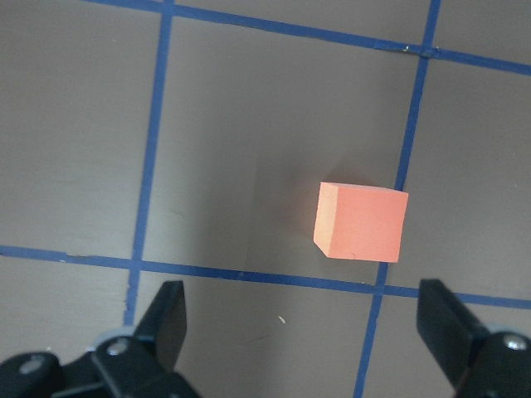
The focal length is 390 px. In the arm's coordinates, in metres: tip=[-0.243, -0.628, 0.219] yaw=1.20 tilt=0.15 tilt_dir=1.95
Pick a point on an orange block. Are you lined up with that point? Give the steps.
Orange block: at (360, 217)
Spot straight below the gripper: (264, 214)
Gap right in the image ~ 0.076 m
Gap up in the image ~ 0.004 m
Image right, in the arm's axes = (cos(yaw), sin(yaw)) = (cos(1.20), sin(1.20)) = (0.362, 0.932)
Image up, in the arm's axes = (-sin(yaw), cos(yaw)) = (-0.932, 0.362)
Move = gap right * image right + gap up * image up = 0.076 * (0.362, 0.932) + 0.004 * (-0.932, 0.362) = (0.024, 0.072) m
Goal = tip + move = (-0.243, -0.628) + (0.024, 0.072) = (-0.219, -0.556) m
Length of the move = sqrt(0.024**2 + 0.072**2) = 0.076 m
Lined up (within 0.02 m)? 0.076 >= 0.02, so no
